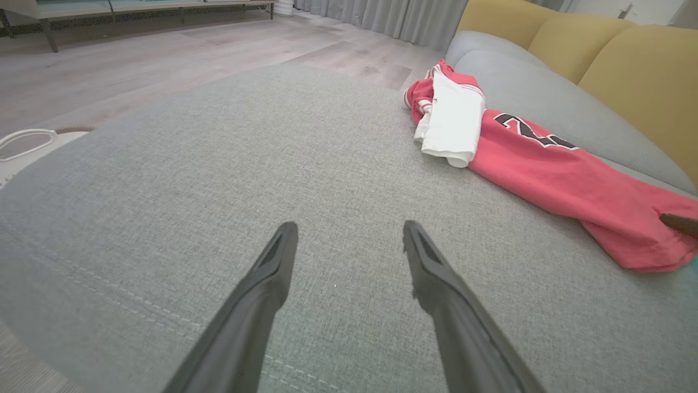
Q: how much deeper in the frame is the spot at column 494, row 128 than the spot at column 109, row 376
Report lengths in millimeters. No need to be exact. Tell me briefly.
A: The spot at column 494, row 128 is farther by 122 millimeters.
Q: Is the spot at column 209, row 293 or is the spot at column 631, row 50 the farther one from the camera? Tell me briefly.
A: the spot at column 631, row 50
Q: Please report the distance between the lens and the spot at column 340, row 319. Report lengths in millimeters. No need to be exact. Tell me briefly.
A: It's 158 millimeters away.
